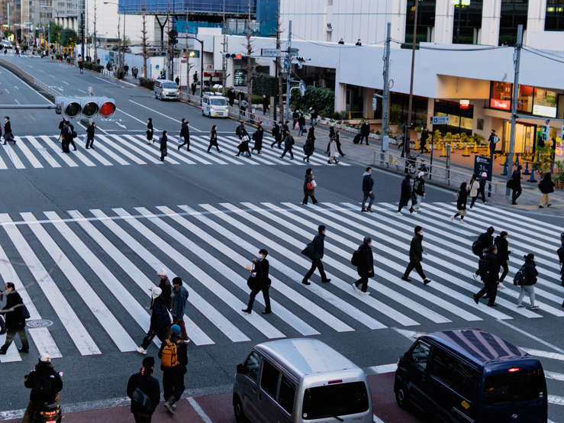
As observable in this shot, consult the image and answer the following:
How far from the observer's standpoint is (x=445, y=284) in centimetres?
2038

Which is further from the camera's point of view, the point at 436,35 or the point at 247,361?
the point at 436,35

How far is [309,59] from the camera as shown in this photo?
63575mm

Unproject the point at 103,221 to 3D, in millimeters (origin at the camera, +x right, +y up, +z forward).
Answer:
(-5848, -312, 25586)

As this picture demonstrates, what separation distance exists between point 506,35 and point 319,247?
46116 mm

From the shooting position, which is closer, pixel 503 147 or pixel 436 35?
pixel 503 147

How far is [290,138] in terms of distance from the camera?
132ft

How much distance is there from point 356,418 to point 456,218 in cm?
1952

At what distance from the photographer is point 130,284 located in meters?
19.1

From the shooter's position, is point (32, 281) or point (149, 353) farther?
point (32, 281)

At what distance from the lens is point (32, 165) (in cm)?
3571

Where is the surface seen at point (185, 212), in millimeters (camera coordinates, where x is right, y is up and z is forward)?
(-3365, -39, 27374)

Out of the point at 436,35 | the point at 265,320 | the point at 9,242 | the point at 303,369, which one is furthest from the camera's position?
the point at 436,35

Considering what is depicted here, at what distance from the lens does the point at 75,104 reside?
17.5 metres

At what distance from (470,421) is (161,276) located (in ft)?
20.8

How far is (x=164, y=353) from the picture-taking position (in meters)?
12.1

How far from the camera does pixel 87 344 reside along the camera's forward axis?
596 inches

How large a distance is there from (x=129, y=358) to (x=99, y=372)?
0.80m

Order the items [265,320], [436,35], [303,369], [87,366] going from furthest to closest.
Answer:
1. [436,35]
2. [265,320]
3. [87,366]
4. [303,369]

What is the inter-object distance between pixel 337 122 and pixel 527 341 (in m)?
40.6

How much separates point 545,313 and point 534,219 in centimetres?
1180

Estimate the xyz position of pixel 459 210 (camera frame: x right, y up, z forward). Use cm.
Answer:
(624, 4, 2774)

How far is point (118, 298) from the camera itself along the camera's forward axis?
17995 millimetres
